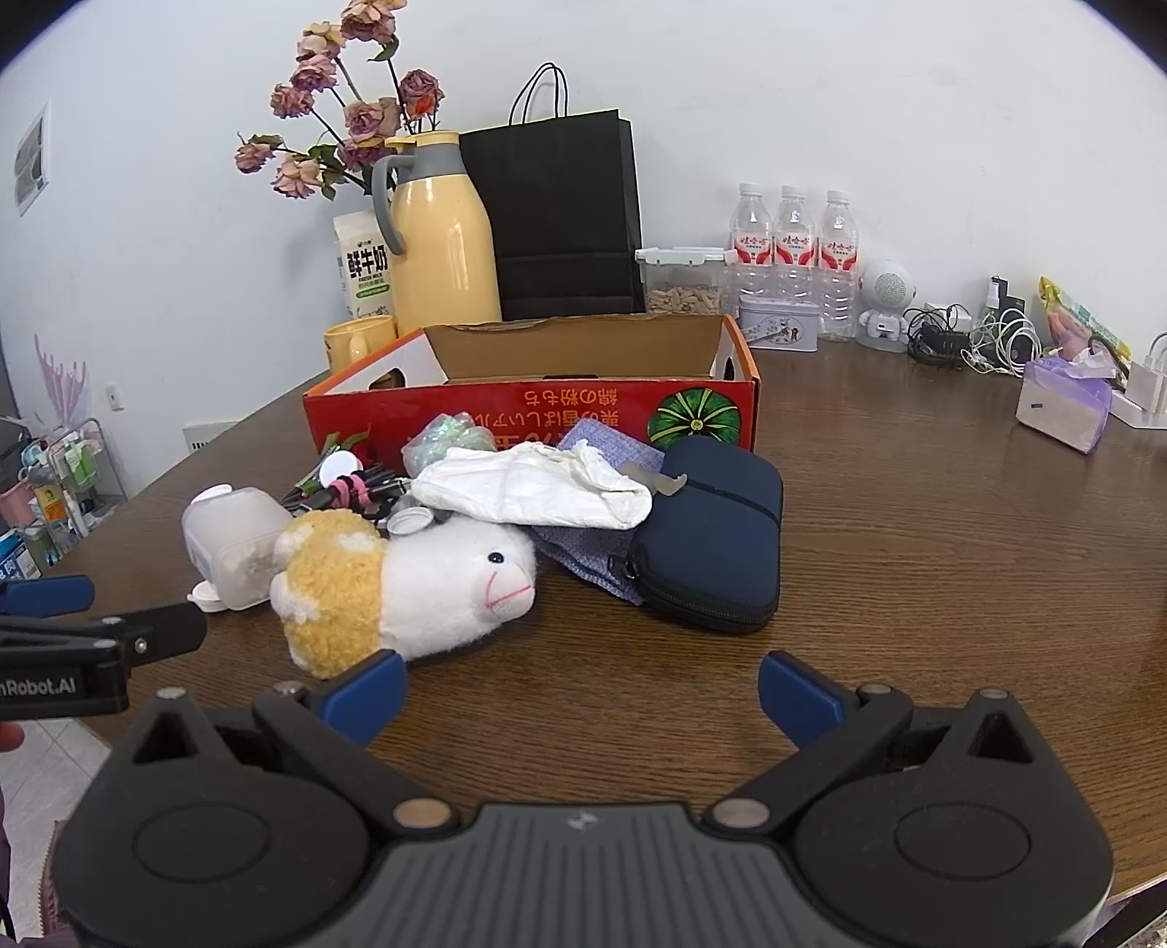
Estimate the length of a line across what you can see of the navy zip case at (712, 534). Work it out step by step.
Physical size ≈ 6.6 cm
Edges: (650, 512), (779, 559)
Apparent size = √((779 − 650)² + (559 − 512)²) = 137 px
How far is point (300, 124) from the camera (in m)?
0.71
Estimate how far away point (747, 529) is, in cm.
25.4
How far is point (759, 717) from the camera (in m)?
0.20
